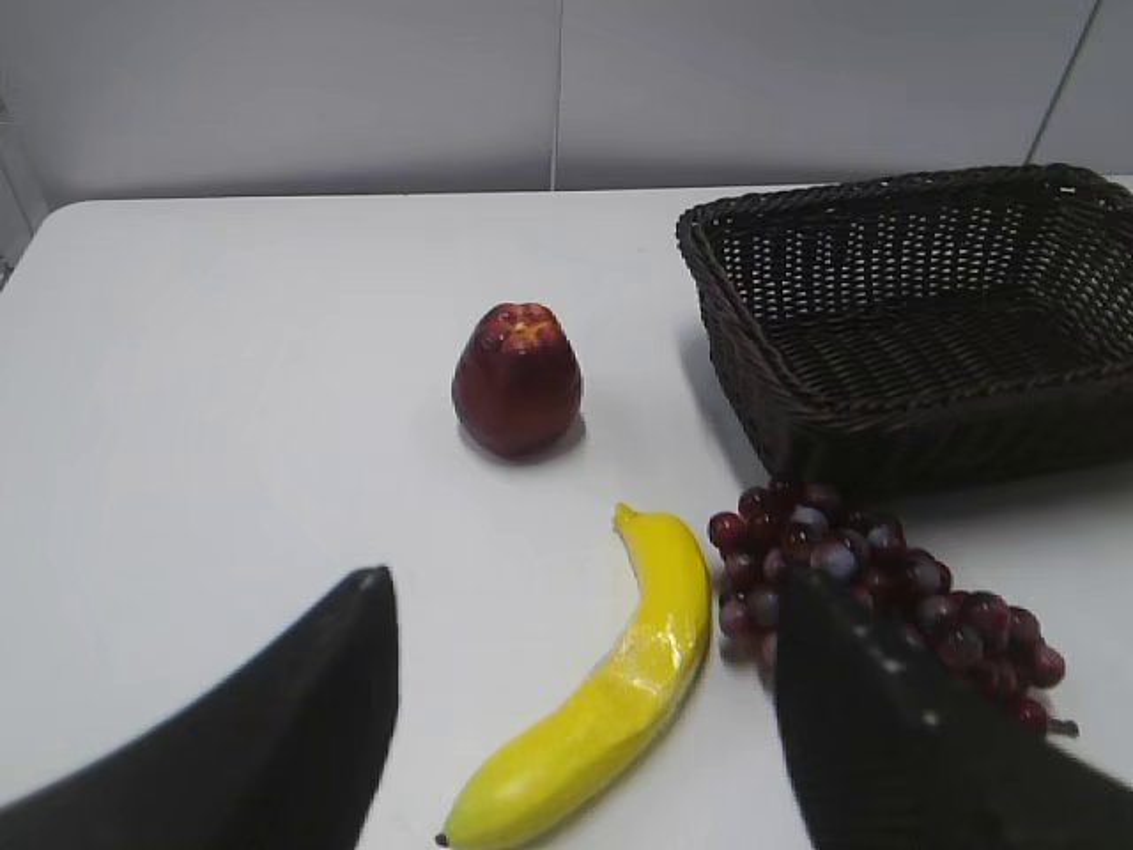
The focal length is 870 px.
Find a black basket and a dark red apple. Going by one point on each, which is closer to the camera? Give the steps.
Black basket: pixel (921, 310), depth ~ 57.6 cm
Dark red apple: pixel (517, 376), depth ~ 45.8 cm
Compare the depths: 45.8 < 57.6
Answer: dark red apple
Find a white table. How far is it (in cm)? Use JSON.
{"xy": [232, 392], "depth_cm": 52.9}
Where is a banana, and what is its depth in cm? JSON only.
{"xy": [602, 700], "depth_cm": 36.5}
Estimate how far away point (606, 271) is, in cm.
63.4
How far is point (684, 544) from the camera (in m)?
0.430
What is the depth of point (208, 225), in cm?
65.7
